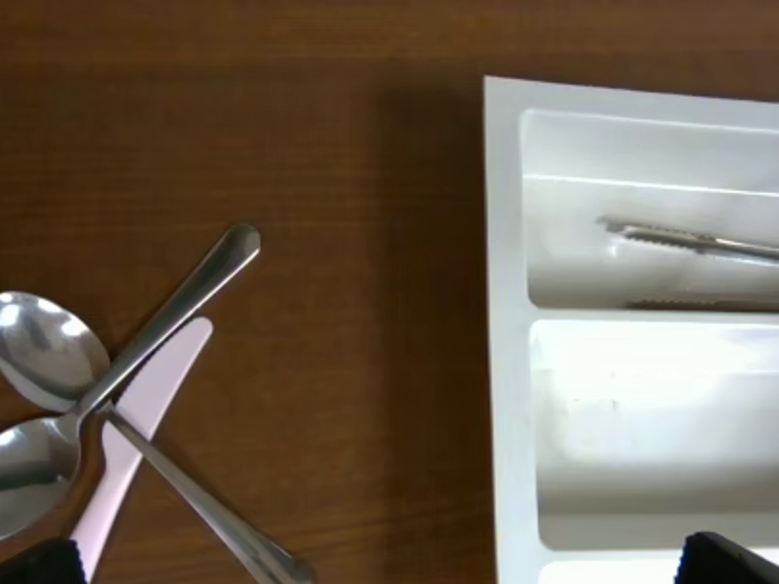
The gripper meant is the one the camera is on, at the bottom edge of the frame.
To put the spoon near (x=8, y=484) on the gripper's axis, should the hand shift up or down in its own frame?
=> down
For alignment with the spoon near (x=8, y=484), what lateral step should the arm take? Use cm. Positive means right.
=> -16.0
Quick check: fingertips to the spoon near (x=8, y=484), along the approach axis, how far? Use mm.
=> 141
